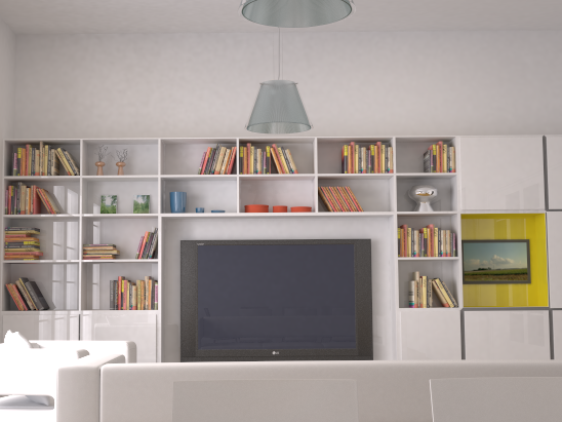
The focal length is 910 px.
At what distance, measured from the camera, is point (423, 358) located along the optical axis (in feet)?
25.0

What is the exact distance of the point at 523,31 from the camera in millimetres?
8313

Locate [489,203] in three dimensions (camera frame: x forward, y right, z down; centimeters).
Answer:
(777, 177, -6)

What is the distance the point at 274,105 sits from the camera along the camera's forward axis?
594cm

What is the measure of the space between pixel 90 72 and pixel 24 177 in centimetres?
117

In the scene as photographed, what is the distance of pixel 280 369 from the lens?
3818 millimetres

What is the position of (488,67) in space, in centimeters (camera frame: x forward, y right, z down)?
(827, 187, -129)

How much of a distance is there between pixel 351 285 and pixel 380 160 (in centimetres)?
111

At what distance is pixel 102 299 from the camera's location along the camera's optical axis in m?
7.89

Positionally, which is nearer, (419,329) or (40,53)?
(419,329)

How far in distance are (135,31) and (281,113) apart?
2.75m

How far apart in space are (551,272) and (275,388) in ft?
19.1

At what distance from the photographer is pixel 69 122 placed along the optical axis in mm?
8109

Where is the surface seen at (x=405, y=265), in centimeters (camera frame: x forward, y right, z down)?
(800, 109, 48)

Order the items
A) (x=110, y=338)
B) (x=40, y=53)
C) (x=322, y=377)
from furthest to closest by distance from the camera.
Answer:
1. (x=40, y=53)
2. (x=110, y=338)
3. (x=322, y=377)

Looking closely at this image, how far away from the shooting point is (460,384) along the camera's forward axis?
2366 mm

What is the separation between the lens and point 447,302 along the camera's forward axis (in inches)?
306

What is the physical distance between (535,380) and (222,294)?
559 cm

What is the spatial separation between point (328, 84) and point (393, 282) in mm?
1875

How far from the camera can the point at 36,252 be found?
771 cm

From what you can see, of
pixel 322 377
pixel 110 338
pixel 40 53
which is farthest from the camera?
pixel 40 53

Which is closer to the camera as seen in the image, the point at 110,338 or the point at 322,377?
the point at 322,377

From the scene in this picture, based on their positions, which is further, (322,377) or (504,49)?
(504,49)
